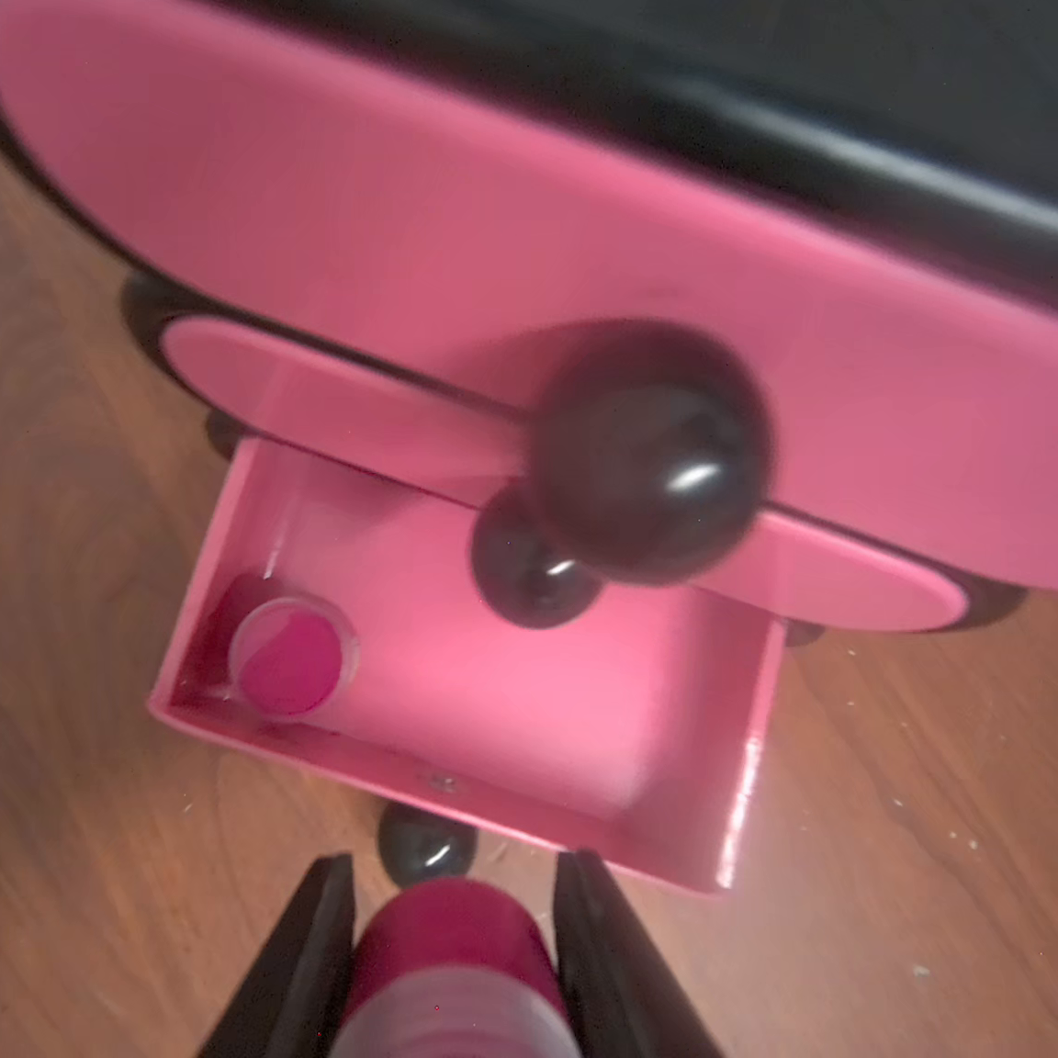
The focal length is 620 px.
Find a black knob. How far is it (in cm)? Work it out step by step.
Pixel: (647, 444)
Endpoints: (529, 439), (767, 467)
Span in pixels = √((767 - 529)² + (467 - 439)²) = 240 px
Actual span ≈ 2.7 cm
Depth = focal length · actual span / span in pixels = 620 · 2.7 / 240 = 7.0 cm
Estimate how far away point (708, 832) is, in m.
0.20
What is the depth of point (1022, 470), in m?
0.07
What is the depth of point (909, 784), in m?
0.22
